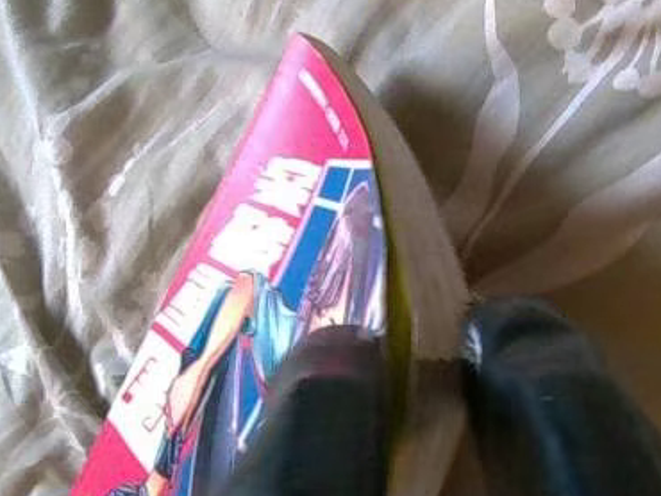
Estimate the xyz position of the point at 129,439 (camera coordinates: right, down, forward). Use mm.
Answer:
(-72, 70, 262)

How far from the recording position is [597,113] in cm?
16.0

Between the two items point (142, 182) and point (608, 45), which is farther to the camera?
point (142, 182)

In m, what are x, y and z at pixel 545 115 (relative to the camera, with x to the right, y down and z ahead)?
(0.052, -0.032, 0.170)

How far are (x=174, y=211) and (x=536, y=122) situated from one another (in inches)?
5.68

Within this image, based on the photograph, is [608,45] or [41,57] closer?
[608,45]

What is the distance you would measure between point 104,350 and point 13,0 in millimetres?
185

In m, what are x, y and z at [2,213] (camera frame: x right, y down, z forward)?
(-0.148, -0.015, 0.349)

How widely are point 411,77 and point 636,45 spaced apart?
0.06m

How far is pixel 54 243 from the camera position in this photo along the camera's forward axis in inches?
12.41

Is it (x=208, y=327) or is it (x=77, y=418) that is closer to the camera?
(x=208, y=327)

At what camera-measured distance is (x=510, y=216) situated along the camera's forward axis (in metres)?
0.17

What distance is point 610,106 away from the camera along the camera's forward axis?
0.518 feet

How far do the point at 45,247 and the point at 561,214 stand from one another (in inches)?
9.19

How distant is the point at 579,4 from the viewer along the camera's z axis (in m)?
0.17

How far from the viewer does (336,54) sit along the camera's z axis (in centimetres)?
20.9

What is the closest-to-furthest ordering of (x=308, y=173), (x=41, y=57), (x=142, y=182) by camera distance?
(x=308, y=173) < (x=142, y=182) < (x=41, y=57)

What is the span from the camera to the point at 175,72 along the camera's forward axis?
0.28 meters

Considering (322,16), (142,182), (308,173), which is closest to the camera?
(308,173)

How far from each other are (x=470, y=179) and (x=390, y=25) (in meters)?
0.06

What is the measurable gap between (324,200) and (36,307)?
7.38 inches

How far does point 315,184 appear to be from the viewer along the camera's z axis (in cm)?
18.7

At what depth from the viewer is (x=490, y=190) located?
178 mm
